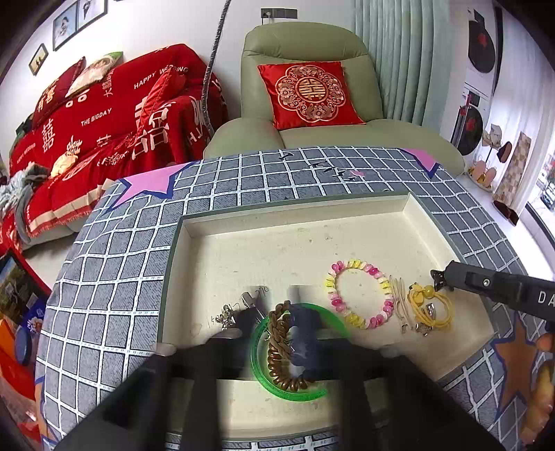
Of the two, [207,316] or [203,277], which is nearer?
[207,316]

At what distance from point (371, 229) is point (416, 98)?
105.7 cm

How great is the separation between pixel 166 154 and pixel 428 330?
0.87m

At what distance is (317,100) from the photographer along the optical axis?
2.532 ft

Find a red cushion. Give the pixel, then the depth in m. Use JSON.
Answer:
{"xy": [308, 90], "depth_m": 0.762}

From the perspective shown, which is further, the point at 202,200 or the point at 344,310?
the point at 202,200

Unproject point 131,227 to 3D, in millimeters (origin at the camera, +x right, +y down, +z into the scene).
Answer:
(-216, -15, 257)

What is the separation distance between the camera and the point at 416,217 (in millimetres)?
237

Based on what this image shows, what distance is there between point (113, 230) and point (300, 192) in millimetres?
289

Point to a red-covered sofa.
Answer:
[104,117]

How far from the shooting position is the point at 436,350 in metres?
0.14

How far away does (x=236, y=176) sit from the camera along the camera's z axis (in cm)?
33.3

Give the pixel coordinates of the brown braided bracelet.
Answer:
[282, 349]

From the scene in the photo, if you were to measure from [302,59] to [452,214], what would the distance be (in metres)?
1.06

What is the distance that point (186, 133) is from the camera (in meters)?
0.65

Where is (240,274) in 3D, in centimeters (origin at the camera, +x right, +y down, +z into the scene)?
(-3.8, 3.6, 20.5)

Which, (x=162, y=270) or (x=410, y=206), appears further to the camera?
(x=410, y=206)

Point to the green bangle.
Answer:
(289, 396)

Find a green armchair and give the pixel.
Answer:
(305,45)

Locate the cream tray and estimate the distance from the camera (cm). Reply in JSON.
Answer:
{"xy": [295, 204], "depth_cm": 23.2}

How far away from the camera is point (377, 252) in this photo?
218mm

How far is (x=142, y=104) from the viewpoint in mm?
931

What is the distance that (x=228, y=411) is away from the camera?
0.389 ft
